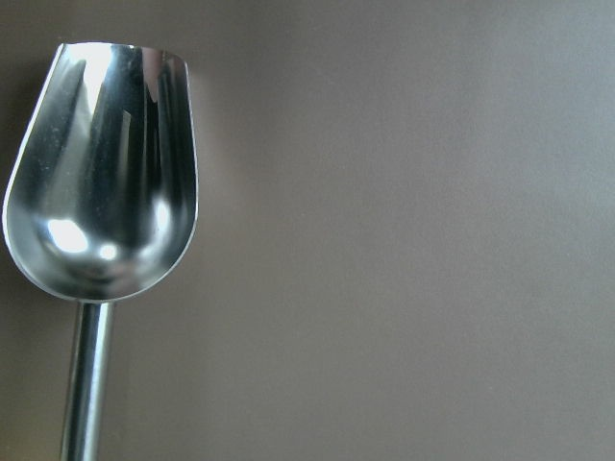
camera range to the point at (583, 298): 0.30m
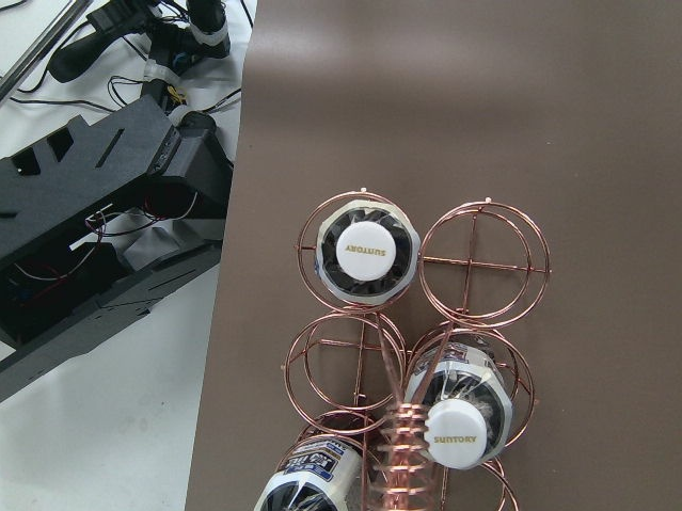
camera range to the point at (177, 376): 0.59m
